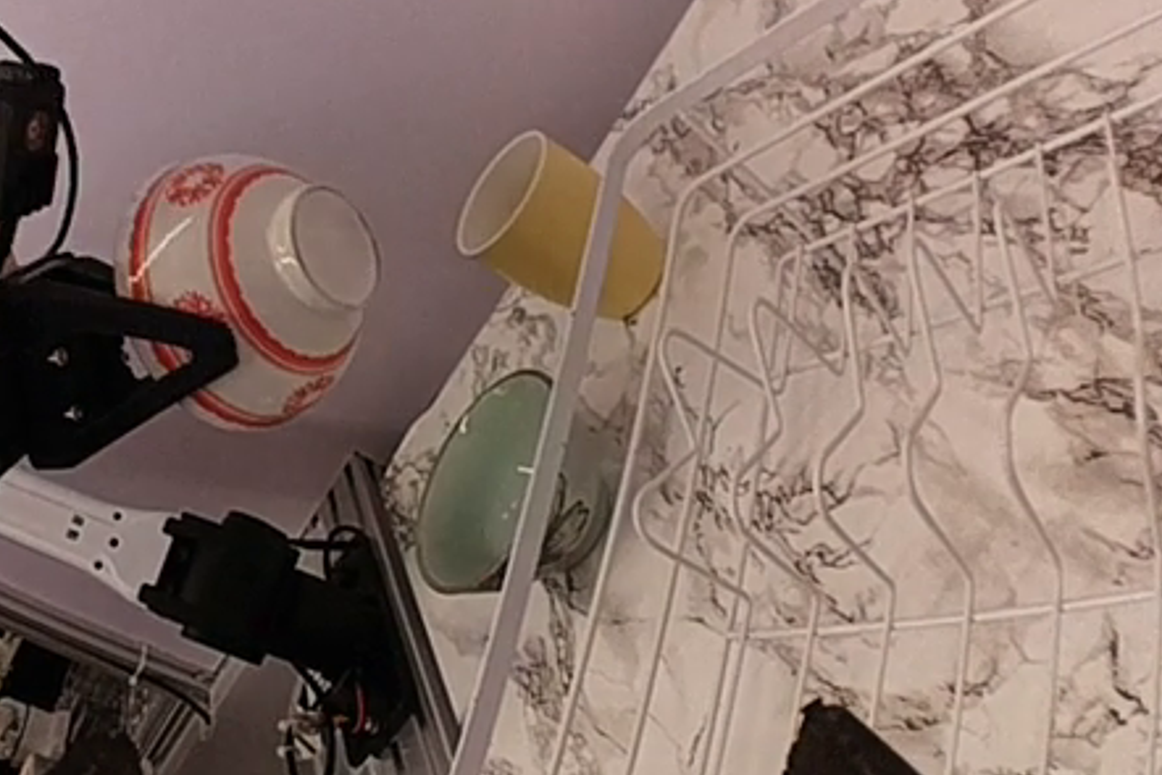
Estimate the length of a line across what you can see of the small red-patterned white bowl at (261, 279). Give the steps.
Actual size ≈ 9.3 cm
Edges: (119, 257), (361, 330)
Size in pixels = √((361 - 119)² + (330 - 257)²) = 253 px
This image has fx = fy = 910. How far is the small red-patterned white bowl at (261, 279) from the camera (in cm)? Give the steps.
Distance = focal length × actual size / size in pixels = 910 × 9.3 / 253 = 33.5 cm
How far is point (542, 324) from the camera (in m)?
0.614
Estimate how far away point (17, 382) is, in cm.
29.1
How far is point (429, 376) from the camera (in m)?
0.789
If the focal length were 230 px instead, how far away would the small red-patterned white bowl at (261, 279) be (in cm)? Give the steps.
Distance = focal length × actual size / size in pixels = 230 × 9.3 / 253 = 8.5 cm
